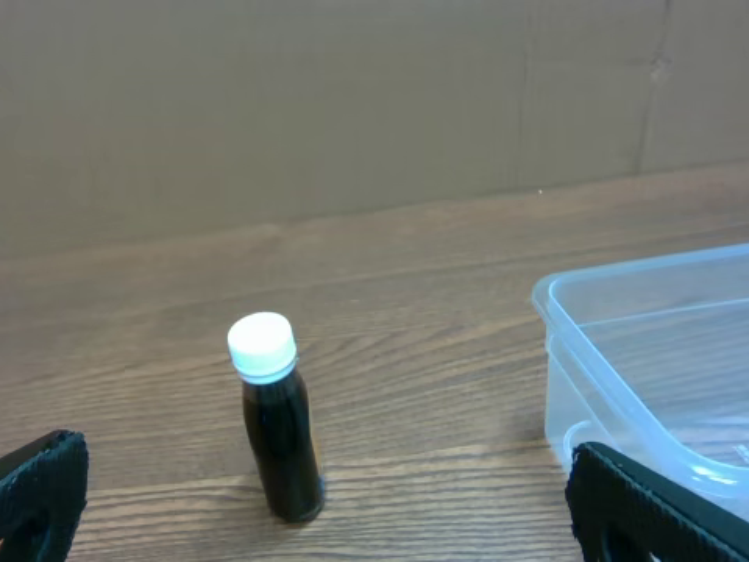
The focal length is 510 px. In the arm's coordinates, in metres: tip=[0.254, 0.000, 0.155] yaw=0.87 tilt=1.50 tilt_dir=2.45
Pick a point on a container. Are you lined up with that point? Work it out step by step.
Container: pixel (687, 330)
Where the gripper would land, going straight down: below the image
Offset right in the image ≈ 0.194 m
Offset up in the image ≈ 0.169 m
Image right, in the arm's axes = (cos(yaw), sin(yaw)) = (cos(0.87), sin(0.87)) = (0.645, 0.764)
Image up, in the arm's axes = (-sin(yaw), cos(yaw)) = (-0.764, 0.645)
Move = offset right × image right + offset up × image up = 0.194 × (0.645, 0.764) + 0.169 × (-0.764, 0.645) = (-0.004, 0.257) m
Target = tip + move = (0.254, 0.000) + (-0.004, 0.257) = (0.250, 0.257) m
Length of the move = √((-0.004)² + 0.257²) = 0.257 m
Lined up (within 0.02 m)? 0.257 ≥ 0.02, so no
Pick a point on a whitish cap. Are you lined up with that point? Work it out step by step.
Whitish cap: pixel (259, 336)
Where the gripper would land, going straight down: below the image
Offset right in the image ≈ -0.036 m
Offset up in the image ≈ 0.122 m
Image right, in the arm's axes = (cos(yaw), sin(yaw)) = (cos(0.87), sin(0.87)) = (0.645, 0.764)
Image up, in the arm's axes = (-sin(yaw), cos(yaw)) = (-0.764, 0.645)
Move = offset right × image right + offset up × image up = -0.036 × (0.645, 0.764) + 0.122 × (-0.764, 0.645) = (-0.116, 0.051) m
Target = tip + move = (0.254, 0.000) + (-0.116, 0.051) = (0.138, 0.051) m
Length of the move = √((-0.116)² + 0.051²) = 0.127 m
Lined up (within 0.02 m)? 0.127 ≥ 0.02, so no
